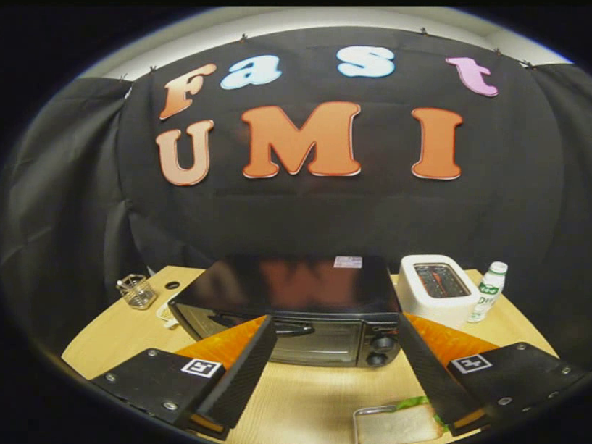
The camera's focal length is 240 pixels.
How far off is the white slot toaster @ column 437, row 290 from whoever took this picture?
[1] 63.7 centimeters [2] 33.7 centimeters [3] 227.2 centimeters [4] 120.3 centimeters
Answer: [2] 33.7 centimeters
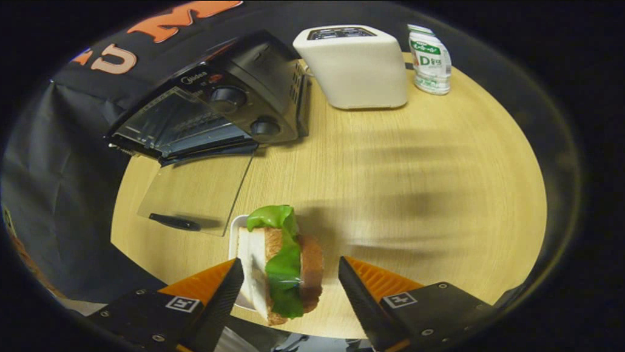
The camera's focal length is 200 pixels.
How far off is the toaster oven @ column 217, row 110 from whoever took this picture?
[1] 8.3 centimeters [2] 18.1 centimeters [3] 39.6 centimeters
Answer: [2] 18.1 centimeters
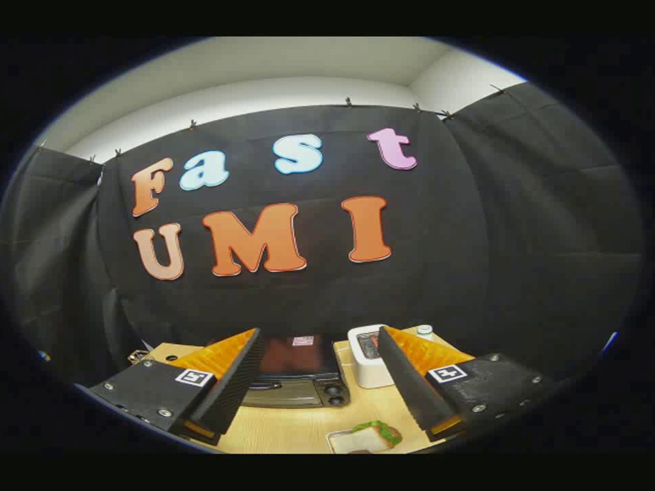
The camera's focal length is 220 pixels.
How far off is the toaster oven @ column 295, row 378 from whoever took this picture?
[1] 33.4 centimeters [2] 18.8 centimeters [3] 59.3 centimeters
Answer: [1] 33.4 centimeters
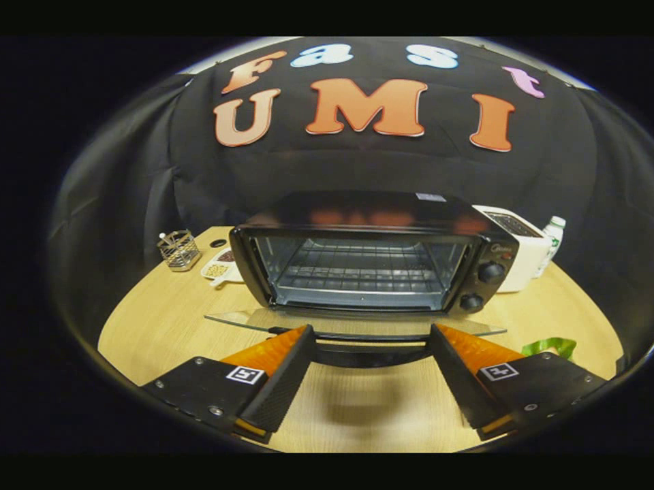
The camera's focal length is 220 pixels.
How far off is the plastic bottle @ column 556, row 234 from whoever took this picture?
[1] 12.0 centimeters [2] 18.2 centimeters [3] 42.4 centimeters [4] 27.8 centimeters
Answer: [4] 27.8 centimeters
